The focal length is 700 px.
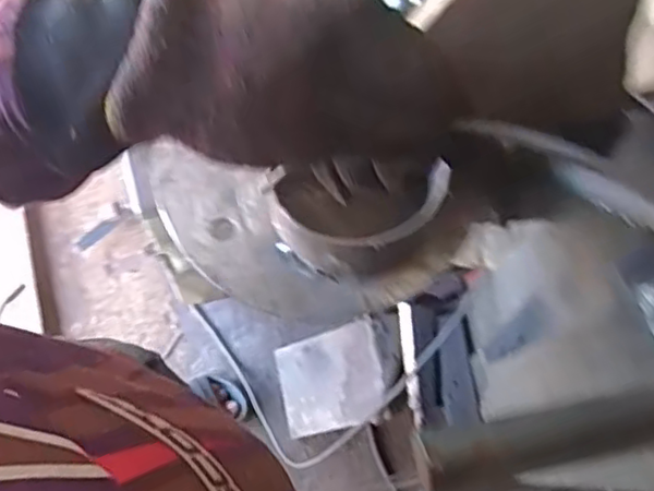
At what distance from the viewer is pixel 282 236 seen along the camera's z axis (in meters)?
0.49

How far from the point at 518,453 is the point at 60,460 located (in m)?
0.26

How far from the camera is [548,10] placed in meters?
0.46

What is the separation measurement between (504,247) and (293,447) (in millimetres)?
566

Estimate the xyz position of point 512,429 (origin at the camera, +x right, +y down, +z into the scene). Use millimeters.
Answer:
(103, 102, 395)

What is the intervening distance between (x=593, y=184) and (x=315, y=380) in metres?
0.79

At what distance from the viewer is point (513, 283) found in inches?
35.81

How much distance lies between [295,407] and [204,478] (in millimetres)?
889

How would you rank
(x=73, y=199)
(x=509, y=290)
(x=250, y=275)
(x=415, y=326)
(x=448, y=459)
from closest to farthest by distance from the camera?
1. (x=448, y=459)
2. (x=250, y=275)
3. (x=509, y=290)
4. (x=415, y=326)
5. (x=73, y=199)

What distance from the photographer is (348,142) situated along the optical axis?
282mm

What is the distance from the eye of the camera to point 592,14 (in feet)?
1.57

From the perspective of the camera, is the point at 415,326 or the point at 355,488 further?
the point at 355,488

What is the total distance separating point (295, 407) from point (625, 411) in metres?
0.83

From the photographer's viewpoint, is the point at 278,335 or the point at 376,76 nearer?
the point at 376,76

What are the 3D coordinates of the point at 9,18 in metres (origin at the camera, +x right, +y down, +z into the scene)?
(-0.116, -0.083, 0.252)

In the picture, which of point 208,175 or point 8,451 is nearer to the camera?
point 8,451

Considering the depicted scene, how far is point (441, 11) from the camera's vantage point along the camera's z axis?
44.0cm

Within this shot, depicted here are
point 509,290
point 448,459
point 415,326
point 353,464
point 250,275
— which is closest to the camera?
point 448,459

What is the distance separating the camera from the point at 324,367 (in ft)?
3.77

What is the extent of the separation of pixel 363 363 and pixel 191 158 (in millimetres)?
634

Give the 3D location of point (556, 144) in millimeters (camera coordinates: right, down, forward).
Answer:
(89, -39, 276)

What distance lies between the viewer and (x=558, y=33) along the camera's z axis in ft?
1.57

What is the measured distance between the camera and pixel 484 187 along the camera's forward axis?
21.64 inches
